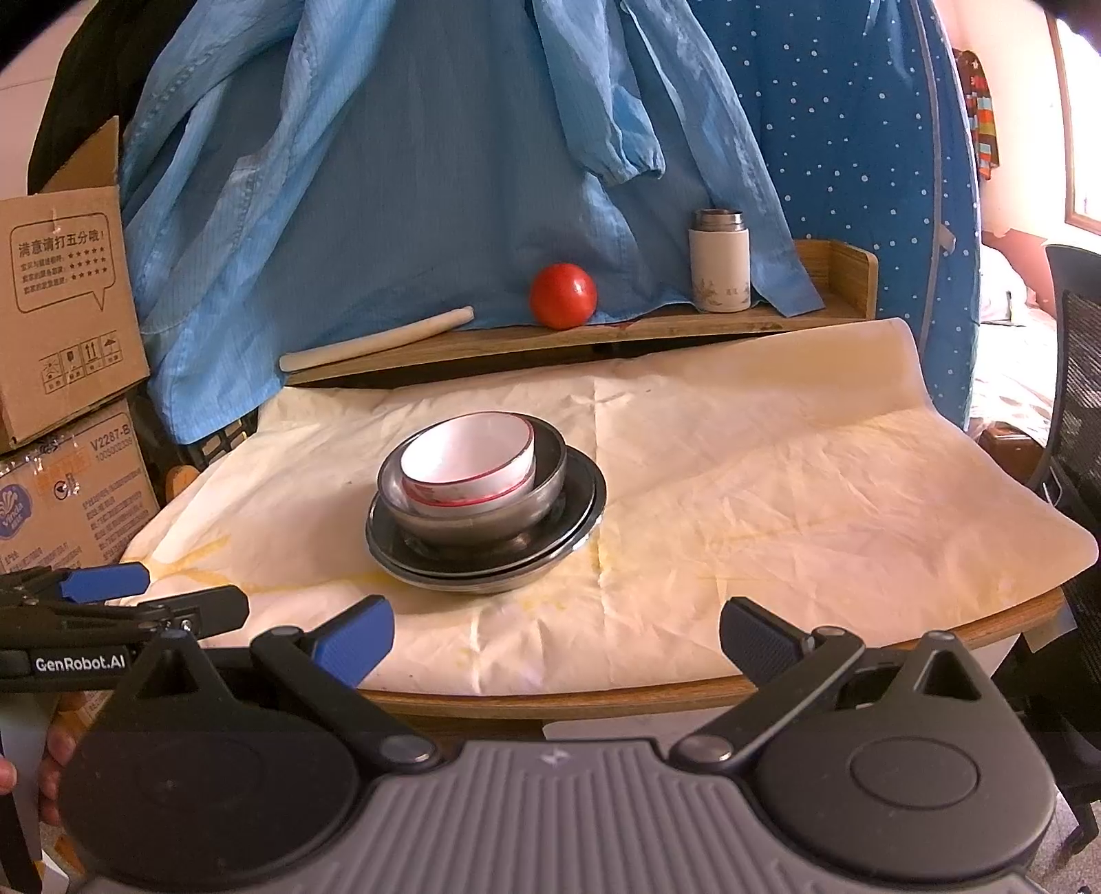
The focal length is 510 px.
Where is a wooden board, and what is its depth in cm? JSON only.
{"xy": [728, 690], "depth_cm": 22.3}
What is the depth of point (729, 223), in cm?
46.7
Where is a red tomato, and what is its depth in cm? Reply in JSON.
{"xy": [563, 293], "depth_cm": 49.2}
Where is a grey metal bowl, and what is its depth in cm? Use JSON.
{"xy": [502, 522], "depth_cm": 29.2}
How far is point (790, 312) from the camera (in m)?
0.49
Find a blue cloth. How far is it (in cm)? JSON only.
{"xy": [334, 169], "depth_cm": 46.5}
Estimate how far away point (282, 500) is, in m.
0.42
